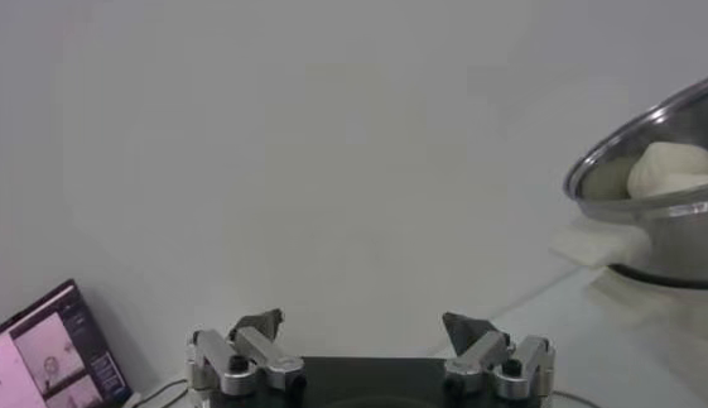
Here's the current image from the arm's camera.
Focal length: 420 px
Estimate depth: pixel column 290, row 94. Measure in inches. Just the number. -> 26.2
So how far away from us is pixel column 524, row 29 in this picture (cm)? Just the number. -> 63.2
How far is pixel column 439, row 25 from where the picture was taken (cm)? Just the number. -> 63.7
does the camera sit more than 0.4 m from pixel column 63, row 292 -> Yep.
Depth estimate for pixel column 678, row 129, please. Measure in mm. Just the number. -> 437
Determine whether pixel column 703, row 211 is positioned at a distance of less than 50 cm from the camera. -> Yep.
